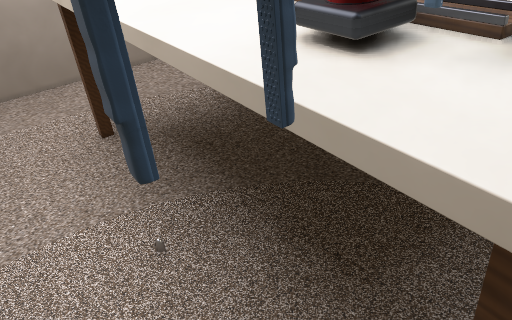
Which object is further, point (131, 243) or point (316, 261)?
point (131, 243)

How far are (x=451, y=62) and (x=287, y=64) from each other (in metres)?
0.331

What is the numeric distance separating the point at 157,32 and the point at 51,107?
79.95 inches

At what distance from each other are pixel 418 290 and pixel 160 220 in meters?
0.860

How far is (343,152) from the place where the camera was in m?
0.404

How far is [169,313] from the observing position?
1151mm

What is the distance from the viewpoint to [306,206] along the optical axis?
1489 mm

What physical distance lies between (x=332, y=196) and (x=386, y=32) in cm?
96.5

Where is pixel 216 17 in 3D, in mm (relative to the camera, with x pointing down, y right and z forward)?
(-265, -73, 791)

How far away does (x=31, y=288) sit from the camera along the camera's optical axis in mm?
1276

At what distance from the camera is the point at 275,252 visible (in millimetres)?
1311

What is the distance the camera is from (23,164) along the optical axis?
193.3 cm

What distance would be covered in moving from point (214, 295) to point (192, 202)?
0.456m

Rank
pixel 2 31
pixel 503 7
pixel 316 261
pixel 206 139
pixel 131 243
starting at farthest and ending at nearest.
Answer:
pixel 2 31 > pixel 206 139 > pixel 131 243 > pixel 316 261 > pixel 503 7

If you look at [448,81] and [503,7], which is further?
[503,7]

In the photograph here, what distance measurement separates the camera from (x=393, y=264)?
1226 mm

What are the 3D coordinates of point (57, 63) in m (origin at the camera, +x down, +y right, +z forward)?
(-0.617, -1.269, 2.722)

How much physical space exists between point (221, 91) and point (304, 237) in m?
0.874

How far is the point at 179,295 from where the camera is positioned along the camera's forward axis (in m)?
1.201

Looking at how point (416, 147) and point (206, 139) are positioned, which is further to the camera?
point (206, 139)

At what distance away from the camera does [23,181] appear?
71.13 inches

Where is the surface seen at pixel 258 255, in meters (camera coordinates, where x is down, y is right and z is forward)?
(0.293, 0.008, 1.307)

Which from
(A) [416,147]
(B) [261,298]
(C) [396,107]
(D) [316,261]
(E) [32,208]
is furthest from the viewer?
(E) [32,208]
